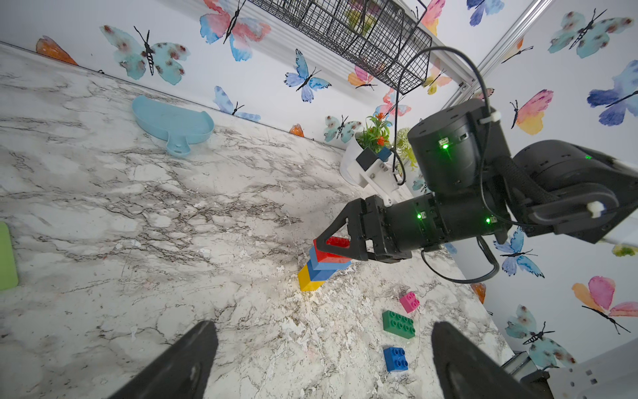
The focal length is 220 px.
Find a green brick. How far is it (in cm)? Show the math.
Position in the image: (397, 325)
Edge pixels: (382, 318), (415, 330)
Size in the image = √((415 - 382)² + (330 - 318)²) = 35 px
Real size ≈ 7.0 cm
Distance from the camera = focal length · real size / size in the image = 220 · 7.0 / 35 = 44.0 cm
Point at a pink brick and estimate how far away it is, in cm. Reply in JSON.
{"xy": [410, 302], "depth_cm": 48.4}
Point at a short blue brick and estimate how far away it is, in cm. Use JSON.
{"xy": [317, 275], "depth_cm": 33.6}
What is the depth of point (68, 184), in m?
0.319
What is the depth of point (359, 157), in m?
0.307
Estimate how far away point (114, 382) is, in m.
0.231
